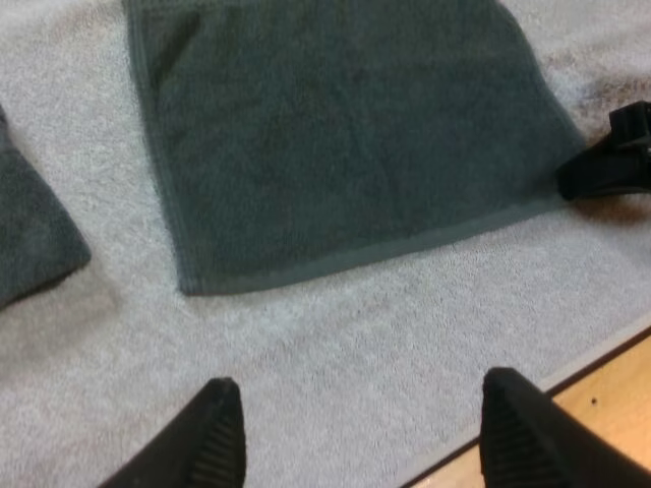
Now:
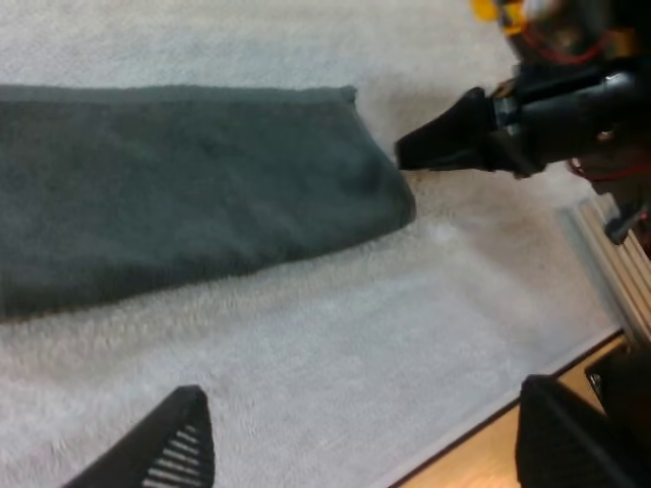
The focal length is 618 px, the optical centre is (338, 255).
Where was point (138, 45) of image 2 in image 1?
out of view
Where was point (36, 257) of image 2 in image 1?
[248, 195]
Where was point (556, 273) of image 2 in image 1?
out of view
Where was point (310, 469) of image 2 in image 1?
[501, 353]
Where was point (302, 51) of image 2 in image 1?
out of view
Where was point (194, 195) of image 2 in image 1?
[367, 119]
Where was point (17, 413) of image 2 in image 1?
[253, 318]
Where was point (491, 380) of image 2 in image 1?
out of view
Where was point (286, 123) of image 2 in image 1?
[448, 28]
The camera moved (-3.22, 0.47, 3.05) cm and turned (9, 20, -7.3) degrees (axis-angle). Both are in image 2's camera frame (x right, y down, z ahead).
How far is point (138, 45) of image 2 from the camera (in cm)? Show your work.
Match in image 1: out of view, so can't triangulate
Depth by eye ≈ 42.5 cm
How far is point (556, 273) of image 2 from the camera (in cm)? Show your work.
Match in image 1: out of view, so can't triangulate
Depth by eye ≈ 57.0 cm
